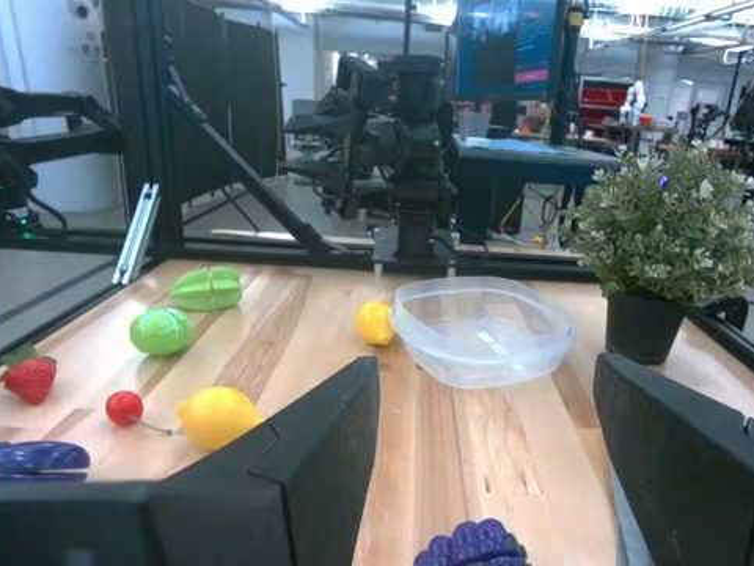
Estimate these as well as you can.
- Move the end effector until it points at the red strawberry @ (27,378) — how far in each direction, sideways and vertical?
- Adjust 33.0 centimeters to the left and 14.8 centimeters down.
- Find the gripper displacement, left-right and up-down in the camera view, that aligns it with the yellow fruit @ (220,415).
- 16.0 centimeters to the left and 14.8 centimeters down in the gripper frame.
- Is 90 centimeters more than the distance from the fingertips to the green ball @ (161,329)? (yes/no)
- Yes.
- How much further along its pointing direction must the tool tip go to reach the level of the red strawberry @ (27,378)?
- 24.3 centimeters.
- how far forward must the claw go to be level with the yellow fruit @ (220,415)
- Approx. 19.6 centimeters.
